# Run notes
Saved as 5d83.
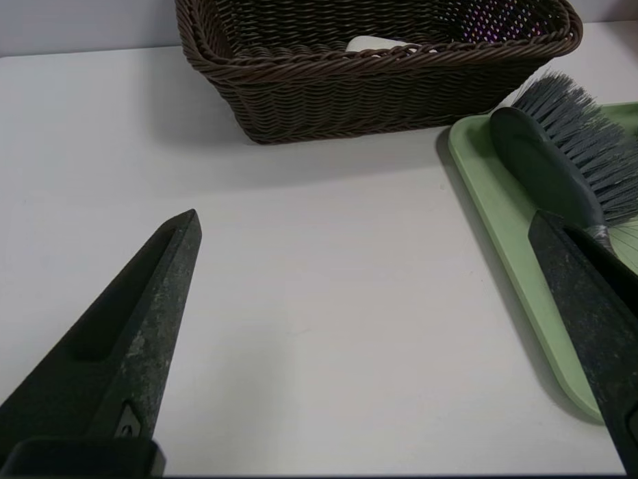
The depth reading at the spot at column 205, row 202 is 34.2 cm.
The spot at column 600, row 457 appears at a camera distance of 24.4 cm.
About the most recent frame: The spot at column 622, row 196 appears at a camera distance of 30.9 cm.
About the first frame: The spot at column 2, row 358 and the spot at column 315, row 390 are 19.2 cm apart.
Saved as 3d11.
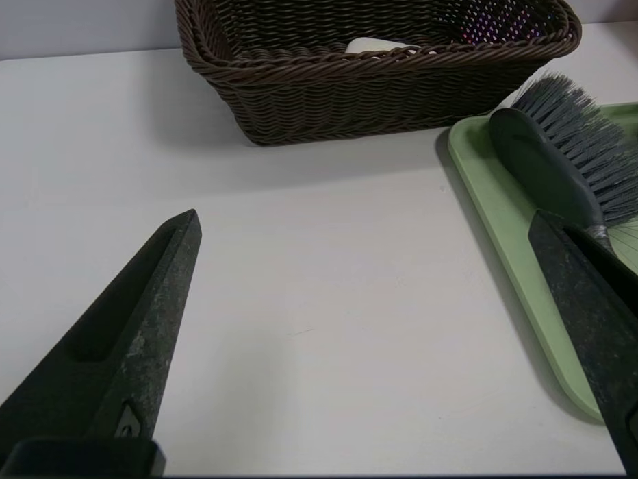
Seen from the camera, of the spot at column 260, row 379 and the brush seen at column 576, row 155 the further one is the brush seen at column 576, row 155.
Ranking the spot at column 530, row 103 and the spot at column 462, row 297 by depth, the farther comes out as the spot at column 530, row 103.
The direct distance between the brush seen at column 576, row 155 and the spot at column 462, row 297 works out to 13.6 cm.
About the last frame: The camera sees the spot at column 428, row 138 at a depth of 39.2 cm.
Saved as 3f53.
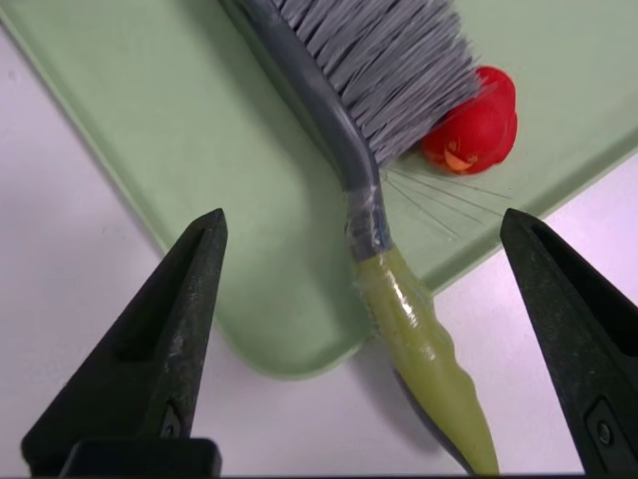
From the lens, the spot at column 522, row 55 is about 22.4 cm away.
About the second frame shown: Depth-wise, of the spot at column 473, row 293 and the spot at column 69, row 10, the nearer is the spot at column 473, row 293.
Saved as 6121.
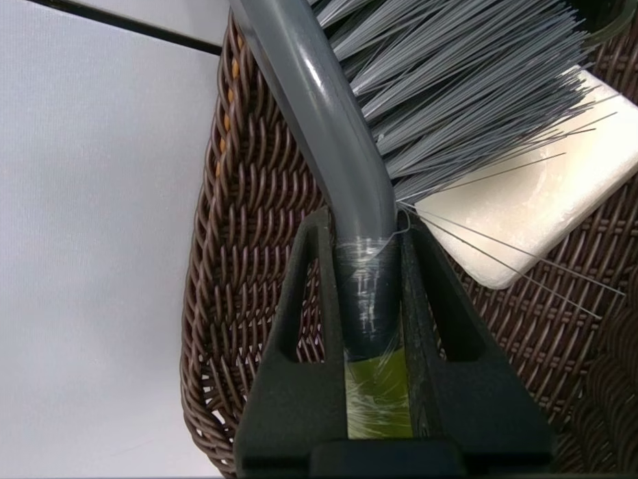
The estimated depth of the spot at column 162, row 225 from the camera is 19.5 cm.
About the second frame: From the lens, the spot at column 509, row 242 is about 32.6 cm away.
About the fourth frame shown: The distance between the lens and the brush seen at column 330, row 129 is 10.1 cm.
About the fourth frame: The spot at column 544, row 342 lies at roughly 20.0 cm from the camera.
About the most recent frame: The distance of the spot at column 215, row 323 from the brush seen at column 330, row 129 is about 14.1 cm.
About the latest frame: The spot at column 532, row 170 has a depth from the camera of 16.2 cm.
